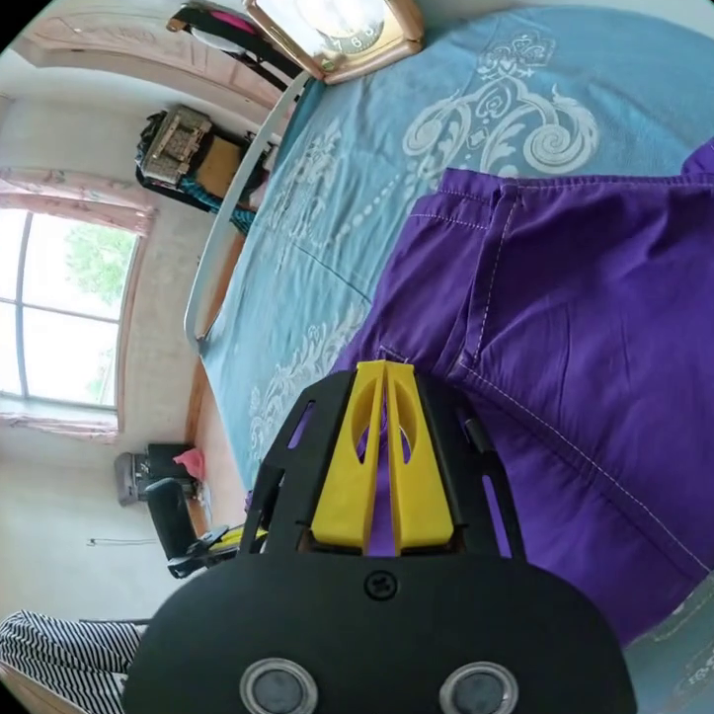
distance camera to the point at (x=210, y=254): 73.0cm
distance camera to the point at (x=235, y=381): 60.7cm
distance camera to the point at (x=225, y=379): 66.3cm
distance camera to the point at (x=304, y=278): 44.1cm
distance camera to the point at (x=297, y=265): 46.7cm
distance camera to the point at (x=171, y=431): 324.8cm
